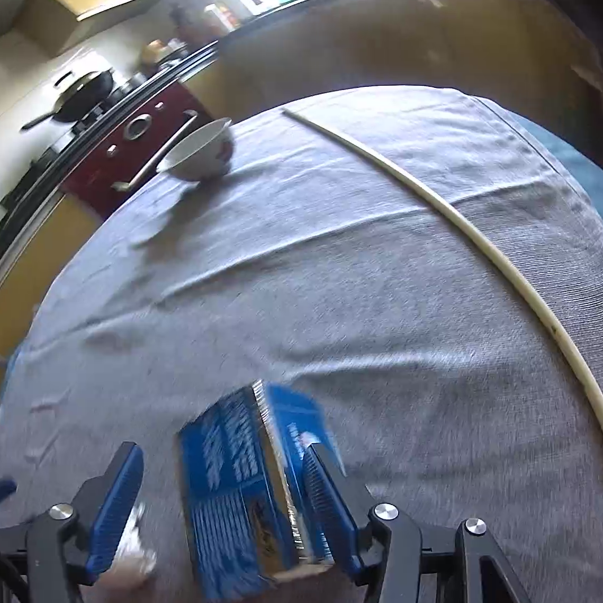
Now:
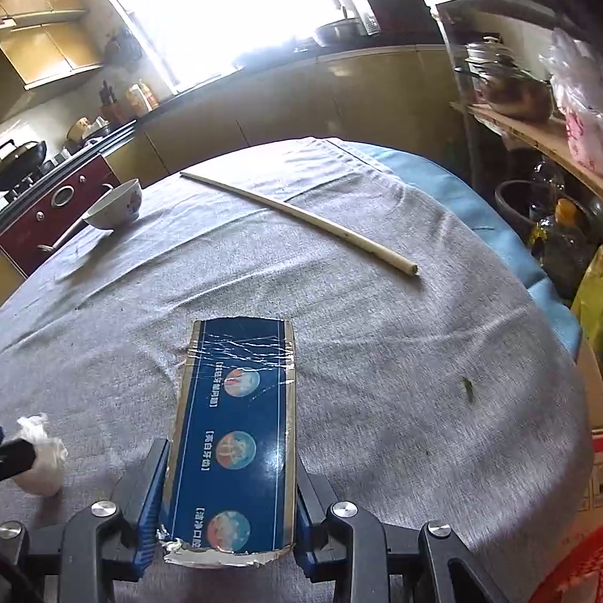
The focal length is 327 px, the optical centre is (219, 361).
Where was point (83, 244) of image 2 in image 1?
[164, 194]
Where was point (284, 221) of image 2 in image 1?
[458, 246]
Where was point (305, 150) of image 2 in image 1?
[454, 108]
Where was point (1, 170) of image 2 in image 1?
[62, 104]
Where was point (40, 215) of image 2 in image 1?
[113, 149]
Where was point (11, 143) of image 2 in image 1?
[71, 75]
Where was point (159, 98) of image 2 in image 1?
[241, 18]
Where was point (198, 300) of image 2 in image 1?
[332, 379]
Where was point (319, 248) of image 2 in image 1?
[513, 334]
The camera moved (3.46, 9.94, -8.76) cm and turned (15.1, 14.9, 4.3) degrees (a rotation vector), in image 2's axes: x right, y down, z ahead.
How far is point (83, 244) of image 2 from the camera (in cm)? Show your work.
In image 1: (164, 194)
Lens distortion: too large to triangulate
Depth by eye ~ 57.2 cm
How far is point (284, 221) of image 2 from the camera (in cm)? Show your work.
In image 1: (458, 246)
Lens distortion: too large to triangulate
Depth by eye ~ 28.2 cm
